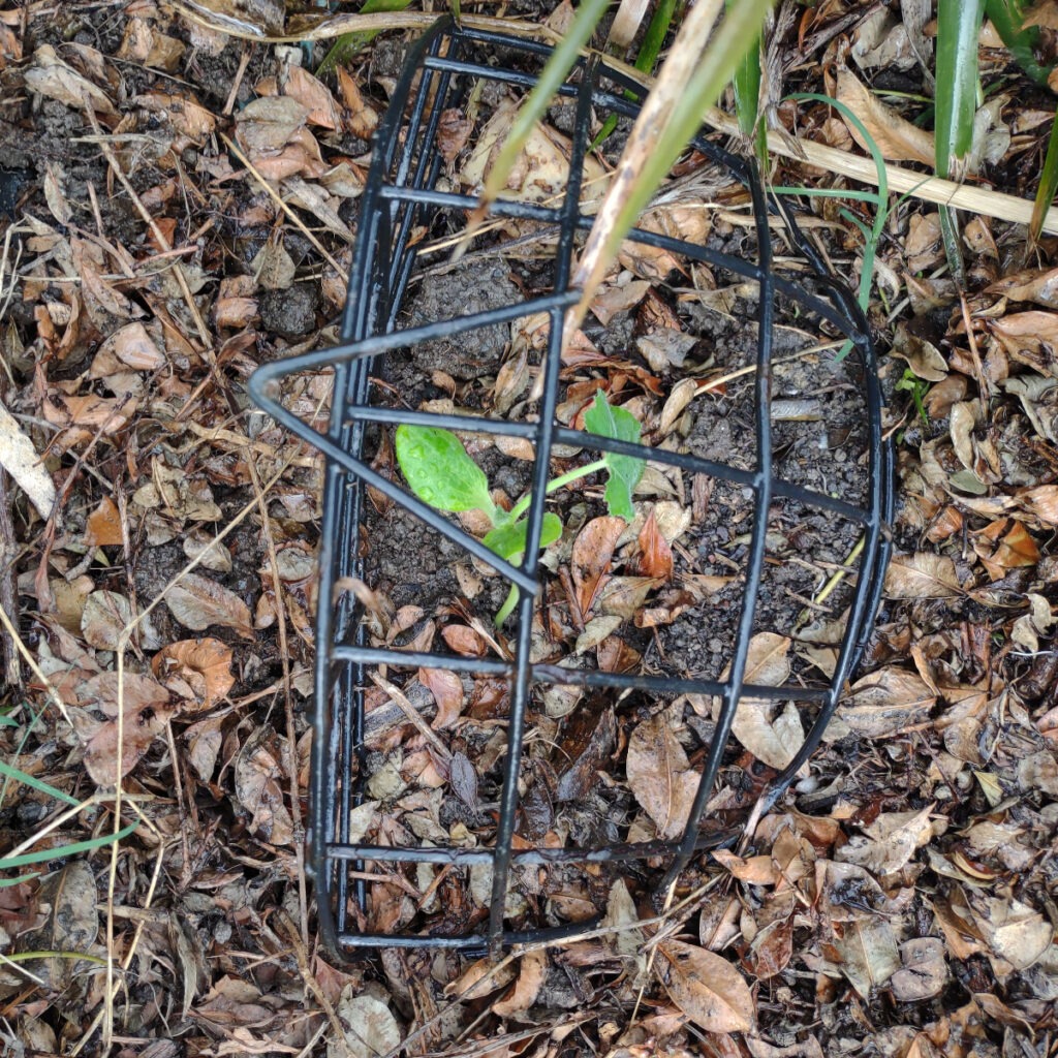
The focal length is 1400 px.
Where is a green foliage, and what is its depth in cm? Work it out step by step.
Pixel: (471, 486)
Endpoints: (409, 486), (643, 473)
Size in pixels = √((643 − 409)² + (486 − 473)²) = 234 px
Physical size ≈ 9.9 cm
Distance from the camera = focal length × physical size ÷ size in pixels = 1400 × 9.9 ÷ 234 = 59.2 cm
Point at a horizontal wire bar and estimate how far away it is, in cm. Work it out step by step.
Pixel: (567, 673)
Endpoints: (331, 652), (826, 694)
Size in pixels = √((826 − 331)² + (694 − 652)²) = 497 px
Physical size ≈ 17.2 cm
Distance from the camera = focal length × physical size ÷ size in pixels = 1400 × 17.2 ÷ 497 = 48.5 cm
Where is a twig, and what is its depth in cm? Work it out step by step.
Pixel: (284, 208)
Endpoints: (219, 132), (348, 280)
Size in pixels = √((348 − 219)² + (280 − 132)²) = 196 px
Physical size ≈ 9.0 cm
Distance from the camera = focal length × physical size ÷ size in pixels = 1400 × 9.0 ÷ 196 = 64.3 cm
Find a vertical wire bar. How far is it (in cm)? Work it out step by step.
Pixel: (533, 517)
Endpoints: (495, 955), (590, 66)
Size in pixels = √((590 − 495)² + (955 − 66)²) = 894 px
Physical size ≈ 31.4 cm
Distance from the camera = focal length × physical size ÷ size in pixels = 1400 × 31.4 ÷ 894 = 49.2 cm
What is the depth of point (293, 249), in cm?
64.9
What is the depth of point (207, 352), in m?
0.639
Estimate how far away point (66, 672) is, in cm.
62.6
